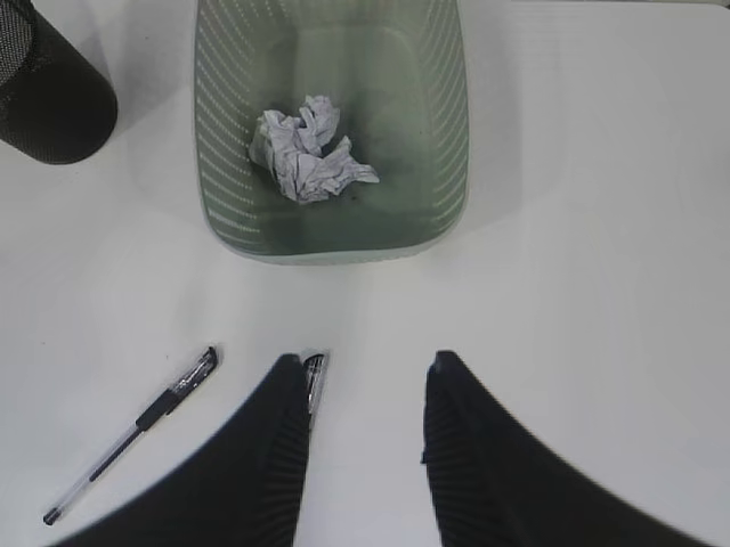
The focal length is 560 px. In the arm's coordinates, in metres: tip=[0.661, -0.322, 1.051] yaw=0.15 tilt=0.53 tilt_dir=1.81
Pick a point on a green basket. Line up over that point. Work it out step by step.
Green basket: pixel (383, 57)
Where the gripper would land: (376, 325)
Gap right in the image: about 0.008 m
Gap up in the image: about 0.196 m
Image right, in the arm's axes = (cos(yaw), sin(yaw)) = (cos(0.15), sin(0.15)) = (0.989, 0.149)
Image up, in the arm's axes = (-sin(yaw), cos(yaw)) = (-0.149, 0.989)
Move = gap right * image right + gap up * image up = 0.008 * (0.989, 0.149) + 0.196 * (-0.149, 0.989) = (-0.021, 0.195) m
Target = tip + move = (0.661, -0.322) + (-0.021, 0.195) = (0.640, -0.127) m
Distance to move = sqrt((-0.021)^2 + 0.195^2) = 0.196 m
Lined up before the move (within 0.02 m)? 0.196 >= 0.02, so no
